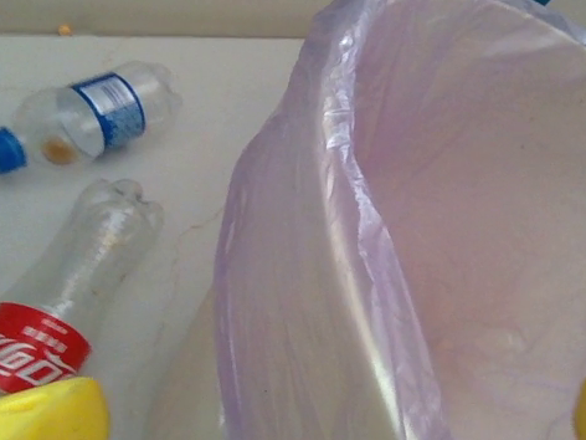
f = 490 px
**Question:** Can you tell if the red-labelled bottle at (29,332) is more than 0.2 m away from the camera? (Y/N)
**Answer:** Y

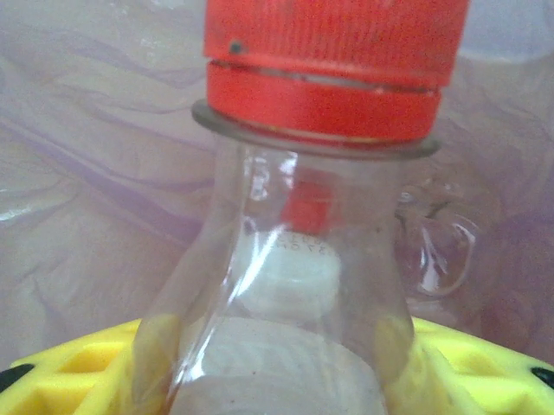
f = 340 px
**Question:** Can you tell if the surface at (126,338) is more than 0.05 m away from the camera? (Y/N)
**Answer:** Y

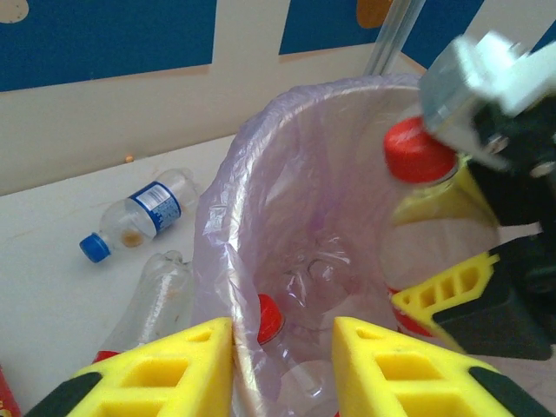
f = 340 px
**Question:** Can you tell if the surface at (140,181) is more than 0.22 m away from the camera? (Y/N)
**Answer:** Y

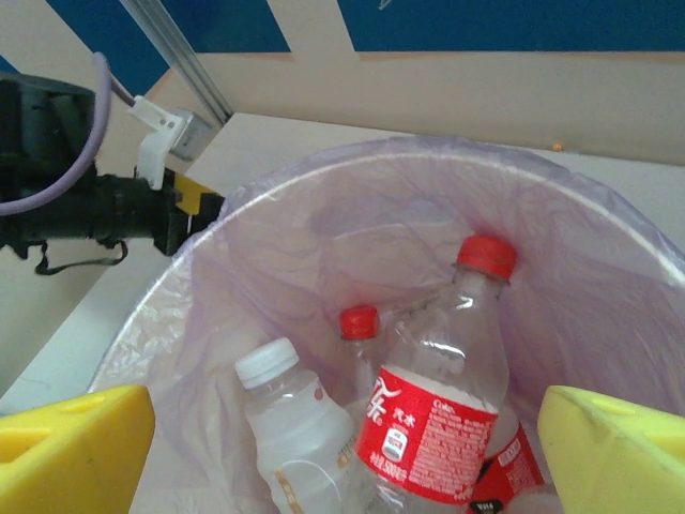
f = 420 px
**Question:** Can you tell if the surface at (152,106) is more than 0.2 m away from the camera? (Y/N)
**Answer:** Y

